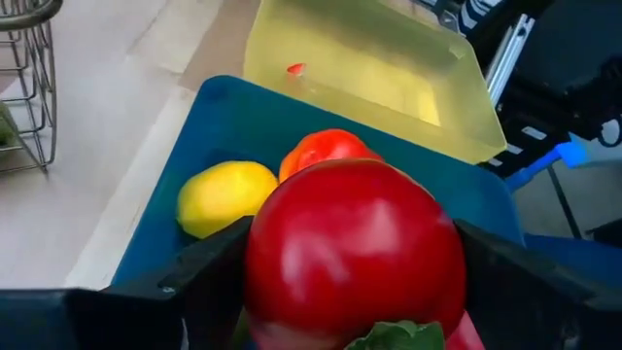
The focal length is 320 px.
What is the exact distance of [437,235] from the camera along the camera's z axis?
0.270 feet

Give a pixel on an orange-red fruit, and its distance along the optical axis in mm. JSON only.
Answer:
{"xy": [326, 147], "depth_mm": 199}

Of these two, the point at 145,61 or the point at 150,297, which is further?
the point at 145,61

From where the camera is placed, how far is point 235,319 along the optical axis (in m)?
0.086

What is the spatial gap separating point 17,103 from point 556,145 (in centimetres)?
68.2

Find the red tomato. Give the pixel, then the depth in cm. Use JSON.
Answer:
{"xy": [355, 254], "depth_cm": 7.4}

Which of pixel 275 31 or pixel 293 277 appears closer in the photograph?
pixel 293 277

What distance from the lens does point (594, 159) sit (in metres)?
0.556

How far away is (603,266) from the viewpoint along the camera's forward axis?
0.531m

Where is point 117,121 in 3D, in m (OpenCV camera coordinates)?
(-0.144, -0.042, 0.228)

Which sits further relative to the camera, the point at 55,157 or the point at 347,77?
the point at 347,77

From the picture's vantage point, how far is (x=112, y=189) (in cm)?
20.3

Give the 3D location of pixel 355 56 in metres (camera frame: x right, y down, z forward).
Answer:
(0.051, -0.151, 0.388)

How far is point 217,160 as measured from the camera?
9.44 inches

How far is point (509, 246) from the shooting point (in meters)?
0.084

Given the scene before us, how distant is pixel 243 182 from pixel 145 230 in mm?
59

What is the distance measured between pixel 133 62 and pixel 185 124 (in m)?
0.128

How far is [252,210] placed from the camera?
187 mm
